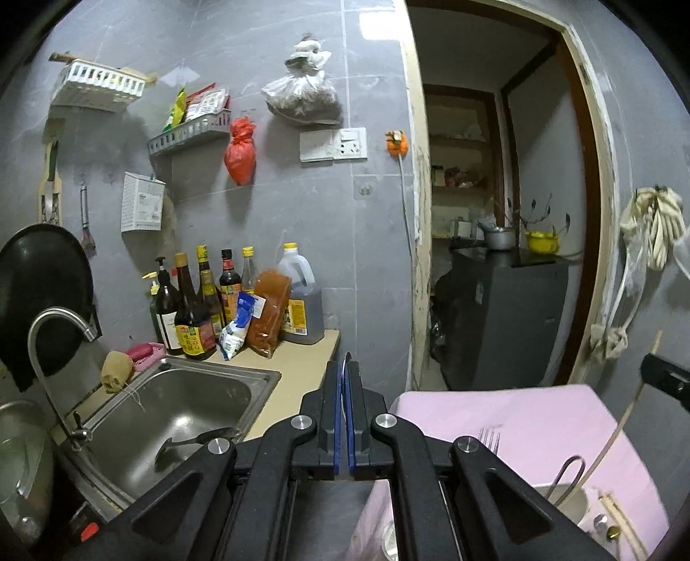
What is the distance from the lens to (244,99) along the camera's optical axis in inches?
22.25

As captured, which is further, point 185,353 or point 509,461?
point 185,353

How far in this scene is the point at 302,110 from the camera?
1.634 ft

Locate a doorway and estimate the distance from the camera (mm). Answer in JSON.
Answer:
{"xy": [496, 216], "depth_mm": 1623}

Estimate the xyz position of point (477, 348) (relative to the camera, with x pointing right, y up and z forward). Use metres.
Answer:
(0.643, -0.224, 1.124)

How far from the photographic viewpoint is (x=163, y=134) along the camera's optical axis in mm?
514

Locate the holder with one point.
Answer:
(565, 501)

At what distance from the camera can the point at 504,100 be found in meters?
1.22

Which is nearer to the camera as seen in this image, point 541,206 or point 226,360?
point 226,360

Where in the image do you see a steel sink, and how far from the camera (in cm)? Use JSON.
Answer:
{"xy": [173, 414], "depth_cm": 53.1}

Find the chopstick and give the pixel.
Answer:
(620, 427)

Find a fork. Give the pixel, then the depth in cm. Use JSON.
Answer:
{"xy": [490, 438], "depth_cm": 32.5}

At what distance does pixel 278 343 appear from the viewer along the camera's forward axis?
0.67 meters

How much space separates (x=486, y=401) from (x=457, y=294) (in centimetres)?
107.0

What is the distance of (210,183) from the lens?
0.66 metres

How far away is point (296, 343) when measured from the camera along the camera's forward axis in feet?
2.20

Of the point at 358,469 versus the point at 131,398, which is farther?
the point at 131,398

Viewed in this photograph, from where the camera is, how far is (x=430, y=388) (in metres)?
1.58

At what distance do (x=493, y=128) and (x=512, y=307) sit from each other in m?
1.40

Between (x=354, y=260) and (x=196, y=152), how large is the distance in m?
0.59

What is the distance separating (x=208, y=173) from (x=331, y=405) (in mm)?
797

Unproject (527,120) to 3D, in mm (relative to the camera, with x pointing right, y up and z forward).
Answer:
(1159, 1120, 1045)
